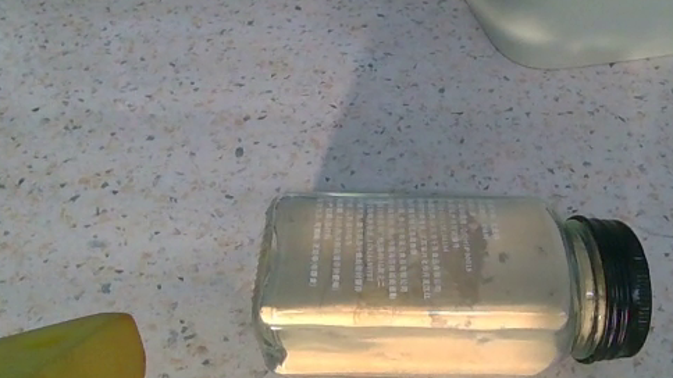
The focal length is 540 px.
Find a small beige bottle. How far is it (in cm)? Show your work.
Position in the image: (381, 284)
Opposite edges: (256, 284), (650, 284)
Apparent size = 650 - 256 = 394 px
True size ≈ 10.5 cm
Distance = focal length * true size / apparent size = 540 * 10.5 / 394 = 14.4 cm
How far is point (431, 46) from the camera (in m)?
0.277
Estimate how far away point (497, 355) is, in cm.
15.0
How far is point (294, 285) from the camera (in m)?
0.137
